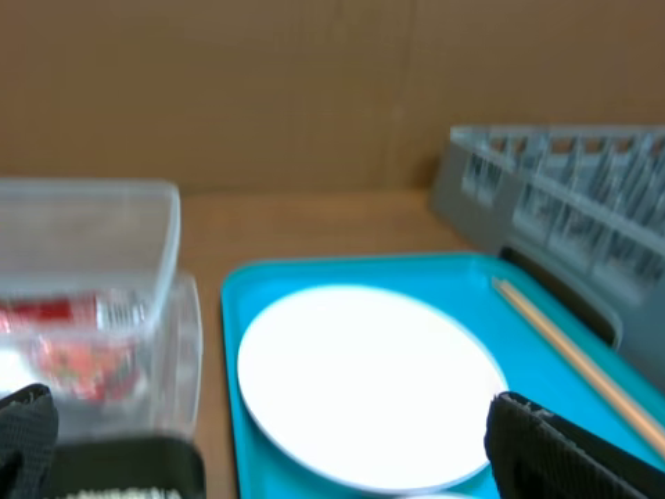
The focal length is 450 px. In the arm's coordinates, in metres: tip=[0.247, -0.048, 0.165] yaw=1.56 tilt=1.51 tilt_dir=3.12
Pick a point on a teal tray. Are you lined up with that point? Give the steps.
Teal tray: pixel (446, 279)
Where the gripper would land if lowered vertically: below the picture
Gap right in the picture: about 0.189 m
Gap up in the picture: about 0.320 m
Picture right, in the arm's axes = (cos(yaw), sin(yaw)) = (cos(1.56), sin(1.56)) = (0.011, 1.000)
Picture up, in the arm's axes = (-sin(yaw), cos(yaw)) = (-1.000, 0.011)
Move = gap right * picture right + gap up * picture up = 0.189 * (0.011, 1.000) + 0.320 * (-1.000, 0.011) = (-0.318, 0.193) m
Goal = tip + move = (0.247, -0.048) + (-0.318, 0.193) = (-0.071, 0.145) m
Length of the move = sqrt((-0.318)^2 + 0.193^2) = 0.372 m
Lined up (within 0.02 m)? 0.372 >= 0.02, so no
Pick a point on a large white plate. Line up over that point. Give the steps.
Large white plate: pixel (373, 381)
Where the gripper would land if lowered vertically: below the picture
Gap right in the picture: about 0.084 m
Gap up in the picture: about 0.172 m
Picture right, in the arm's axes = (cos(yaw), sin(yaw)) = (cos(1.56), sin(1.56)) = (0.011, 1.000)
Picture up, in the arm's axes = (-sin(yaw), cos(yaw)) = (-1.000, 0.011)
Move = gap right * picture right + gap up * picture up = 0.084 * (0.011, 1.000) + 0.172 * (-1.000, 0.011) = (-0.171, 0.086) m
Goal = tip + move = (0.247, -0.048) + (-0.171, 0.086) = (0.076, 0.038) m
Length of the move = sqrt((-0.171)^2 + 0.086^2) = 0.191 m
Lined up before moving (within 0.02 m)? 0.191 >= 0.02, so no
